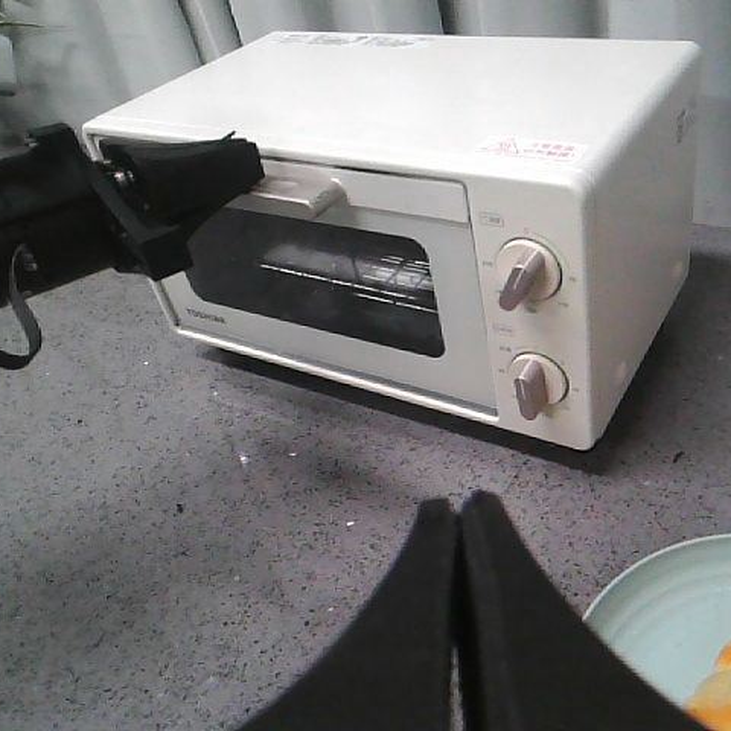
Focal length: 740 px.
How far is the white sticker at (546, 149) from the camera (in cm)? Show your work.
Physical span ≈ 5.3 cm
Edge pixels: (482, 144), (582, 152)
Apparent span = √((582 − 482)² + (152 − 144)²) = 100 px
Depth = focal length × physical span ÷ apparent span = 740 × 5.3 ÷ 100 = 39.2 cm
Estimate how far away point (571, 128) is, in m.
0.39
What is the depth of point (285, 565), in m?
0.44
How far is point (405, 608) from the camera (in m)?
0.08
